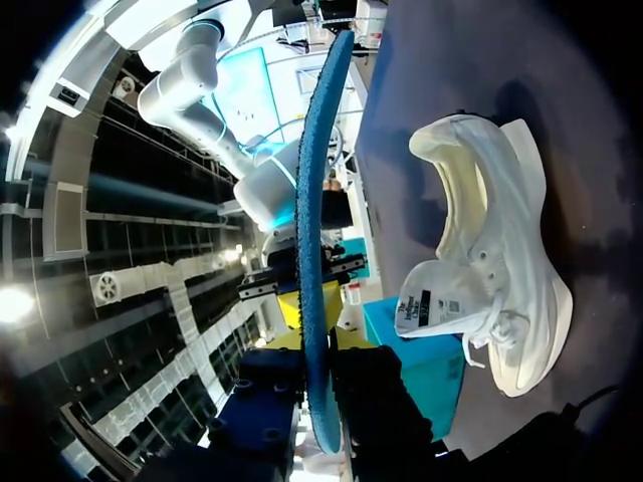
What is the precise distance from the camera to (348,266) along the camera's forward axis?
22.1 centimetres

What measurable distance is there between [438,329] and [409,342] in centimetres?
27.8

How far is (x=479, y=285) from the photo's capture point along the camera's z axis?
0.132 metres

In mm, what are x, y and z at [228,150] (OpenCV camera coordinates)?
(-270, -282, 540)

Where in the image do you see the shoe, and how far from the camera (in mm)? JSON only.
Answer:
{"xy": [502, 261], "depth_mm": 105}

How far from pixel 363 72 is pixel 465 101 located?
9.969 feet

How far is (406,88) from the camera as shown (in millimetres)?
303

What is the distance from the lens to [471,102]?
0.164 metres

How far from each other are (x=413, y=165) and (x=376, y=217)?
0.436 m

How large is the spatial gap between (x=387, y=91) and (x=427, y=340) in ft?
1.804

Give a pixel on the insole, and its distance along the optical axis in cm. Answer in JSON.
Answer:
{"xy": [316, 201], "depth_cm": 7.5}

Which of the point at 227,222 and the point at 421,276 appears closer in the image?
the point at 421,276

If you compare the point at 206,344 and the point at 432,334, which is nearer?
the point at 432,334

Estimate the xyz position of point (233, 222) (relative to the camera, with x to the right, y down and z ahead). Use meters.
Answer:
(-2.987, -0.807, 6.886)

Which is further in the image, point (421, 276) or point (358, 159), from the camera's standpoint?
point (358, 159)

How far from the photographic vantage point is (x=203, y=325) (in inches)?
189.96

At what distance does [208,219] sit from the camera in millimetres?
6029

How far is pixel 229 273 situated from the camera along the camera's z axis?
21.506 feet

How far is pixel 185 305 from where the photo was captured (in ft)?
14.448
